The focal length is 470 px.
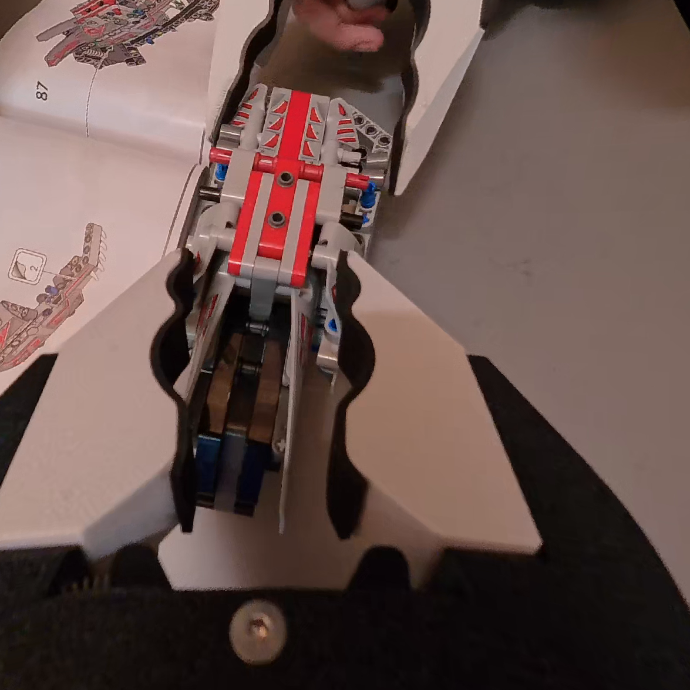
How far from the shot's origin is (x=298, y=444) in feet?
0.730

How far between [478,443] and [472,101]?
26.6 cm

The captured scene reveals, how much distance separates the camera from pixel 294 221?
150 millimetres

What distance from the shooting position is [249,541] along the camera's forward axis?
20.9 centimetres

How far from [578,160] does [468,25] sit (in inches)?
5.74

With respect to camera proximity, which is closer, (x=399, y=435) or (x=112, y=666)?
(x=112, y=666)

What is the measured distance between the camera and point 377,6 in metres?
0.223

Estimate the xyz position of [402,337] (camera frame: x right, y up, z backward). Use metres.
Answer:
(0.011, 0.002, -0.104)

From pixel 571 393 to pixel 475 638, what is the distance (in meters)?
0.221

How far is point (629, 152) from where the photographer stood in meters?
0.298

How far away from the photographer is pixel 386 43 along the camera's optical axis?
0.286 metres

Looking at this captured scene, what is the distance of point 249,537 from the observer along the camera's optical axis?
20.9 cm

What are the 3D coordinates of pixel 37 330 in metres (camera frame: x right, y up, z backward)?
(-0.149, 0.007, -0.205)

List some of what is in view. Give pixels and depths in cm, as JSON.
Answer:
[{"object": "open white instruction booklet", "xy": [40, 250], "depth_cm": 21.1}, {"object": "grey table", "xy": [584, 293], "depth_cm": 27.0}]

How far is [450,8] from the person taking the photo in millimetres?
172

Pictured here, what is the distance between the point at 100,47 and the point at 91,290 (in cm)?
14.1
